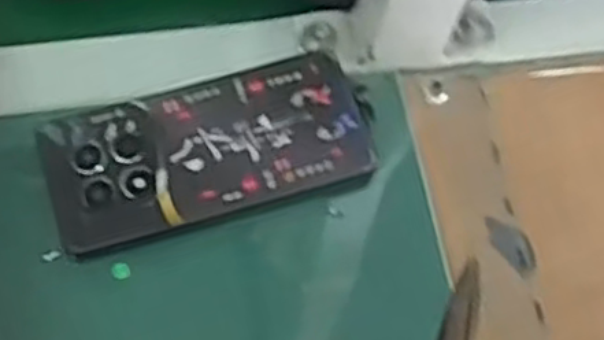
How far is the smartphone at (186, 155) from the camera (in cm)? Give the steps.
Edges: (47, 192), (368, 109)
Actual size parallel to the image plane ≈ 16.9 cm
Size in pixels = √((368 - 47)² + (192 - 109)²) = 332 px
Focal length ≈ 920 px
Depth = focal length × actual size / size in pixels = 920 × 16.9 / 332 = 46.8 cm
